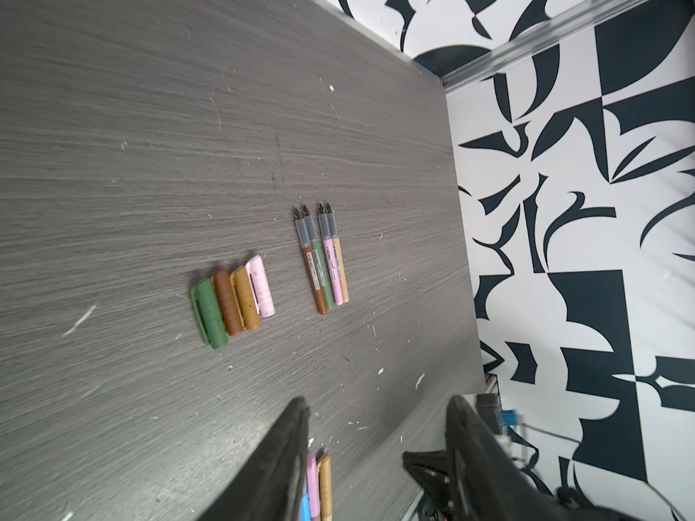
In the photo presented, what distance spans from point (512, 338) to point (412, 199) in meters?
0.455

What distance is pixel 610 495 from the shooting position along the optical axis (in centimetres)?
62.1

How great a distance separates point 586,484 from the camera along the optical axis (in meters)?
0.652

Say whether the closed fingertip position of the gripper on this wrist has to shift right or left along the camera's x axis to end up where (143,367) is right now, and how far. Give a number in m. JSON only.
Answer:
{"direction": "left", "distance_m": 0.164}

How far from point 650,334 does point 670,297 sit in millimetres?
78

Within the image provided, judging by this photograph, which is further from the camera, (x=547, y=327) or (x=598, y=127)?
(x=547, y=327)

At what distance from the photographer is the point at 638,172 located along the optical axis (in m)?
0.499

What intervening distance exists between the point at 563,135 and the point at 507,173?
0.130m

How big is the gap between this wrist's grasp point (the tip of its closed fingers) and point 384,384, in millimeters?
373

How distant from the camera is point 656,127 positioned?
0.472m

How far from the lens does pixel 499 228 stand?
0.695 metres

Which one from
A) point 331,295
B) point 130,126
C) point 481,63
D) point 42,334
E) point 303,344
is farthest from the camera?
point 481,63

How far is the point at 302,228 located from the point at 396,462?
361 mm

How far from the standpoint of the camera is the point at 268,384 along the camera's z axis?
314mm

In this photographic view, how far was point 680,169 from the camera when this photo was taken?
1.512 ft

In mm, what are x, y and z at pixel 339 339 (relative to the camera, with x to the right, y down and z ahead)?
(-8, 95, 385)

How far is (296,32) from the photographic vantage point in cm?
37.0

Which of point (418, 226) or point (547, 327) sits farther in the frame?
point (547, 327)

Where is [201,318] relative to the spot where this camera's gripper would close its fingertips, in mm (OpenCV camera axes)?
(-134, 0, 175)

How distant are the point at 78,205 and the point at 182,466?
8.02 inches

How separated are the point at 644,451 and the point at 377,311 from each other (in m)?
0.659

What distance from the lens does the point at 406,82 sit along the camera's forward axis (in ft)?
1.820

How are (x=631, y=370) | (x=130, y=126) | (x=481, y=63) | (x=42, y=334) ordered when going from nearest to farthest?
(x=42, y=334) < (x=130, y=126) < (x=631, y=370) < (x=481, y=63)

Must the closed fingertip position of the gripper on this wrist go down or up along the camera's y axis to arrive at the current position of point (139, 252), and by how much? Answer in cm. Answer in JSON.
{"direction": "up", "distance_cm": 5.4}

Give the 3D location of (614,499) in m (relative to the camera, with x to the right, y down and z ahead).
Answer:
(0.599, 0.502, 0.616)

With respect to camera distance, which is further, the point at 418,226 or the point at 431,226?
the point at 431,226

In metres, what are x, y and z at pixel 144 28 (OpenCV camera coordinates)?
(-0.171, -0.184, 0.258)
